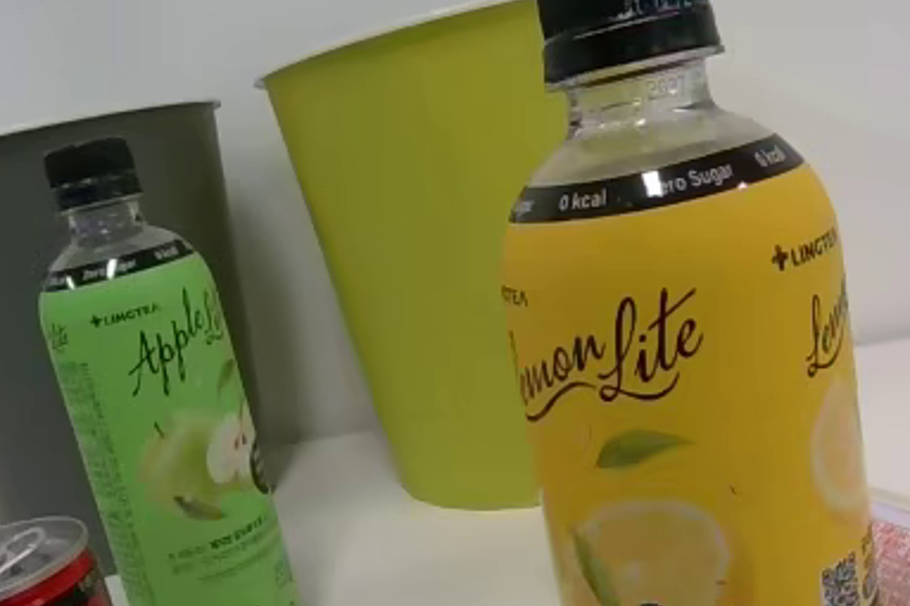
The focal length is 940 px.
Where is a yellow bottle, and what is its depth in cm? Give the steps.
Position in the image: (692, 417)
Opposite edges: (540, 488), (860, 428)
Size in the image = √((860 − 540)² + (488 − 428)²) = 326 px
Physical size ≈ 5.9 cm
Depth = focal length × physical size ÷ size in the image = 940 × 5.9 ÷ 326 = 17.0 cm
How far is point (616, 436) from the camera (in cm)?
16.5
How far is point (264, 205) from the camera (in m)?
0.601
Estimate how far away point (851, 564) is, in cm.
17.0
